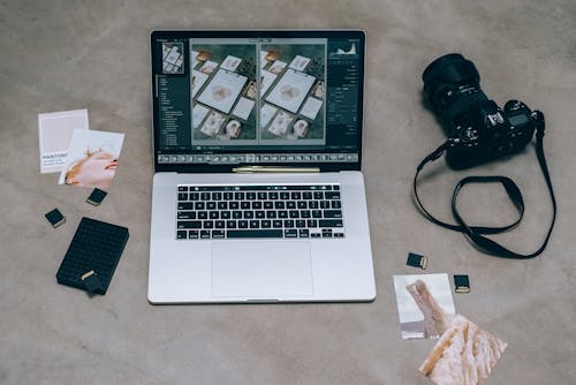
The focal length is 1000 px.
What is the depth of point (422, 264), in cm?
162.3
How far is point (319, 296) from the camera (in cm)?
157.2
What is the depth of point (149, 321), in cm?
156.1
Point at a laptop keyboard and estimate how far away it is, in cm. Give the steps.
Pixel: (259, 211)
Endpoints: (176, 212), (341, 211)
Size in pixels = sqrt((341 - 176)**2 + (212 - 211)**2) = 165 px
Physical size ~ 26.8 cm
Distance = focal length * physical size / size in pixels = 1000 * 26.8 / 165 = 162.4 cm
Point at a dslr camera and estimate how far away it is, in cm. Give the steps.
Pixel: (474, 114)
Endpoints: (427, 66), (512, 153)
Size in pixels = sqrt((512 - 427)**2 + (153 - 66)**2) = 122 px
Physical size ~ 20.6 cm
Distance = focal length * physical size / size in pixels = 1000 * 20.6 / 122 = 168.9 cm
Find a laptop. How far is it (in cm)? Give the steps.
Pixel: (258, 168)
Endpoints: (254, 30), (263, 300)
Size in pixels = sqrt((263 - 254)**2 + (300 - 30)**2) = 270 px
Physical size ~ 44.0 cm
Distance = focal length * physical size / size in pixels = 1000 * 44.0 / 270 = 163.0 cm
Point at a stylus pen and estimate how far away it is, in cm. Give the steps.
Pixel: (274, 170)
Endpoints: (232, 170), (319, 170)
Size in pixels = 319 - 232 = 87 px
Physical size ~ 14.5 cm
Distance = focal length * physical size / size in pixels = 1000 * 14.5 / 87 = 166.7 cm
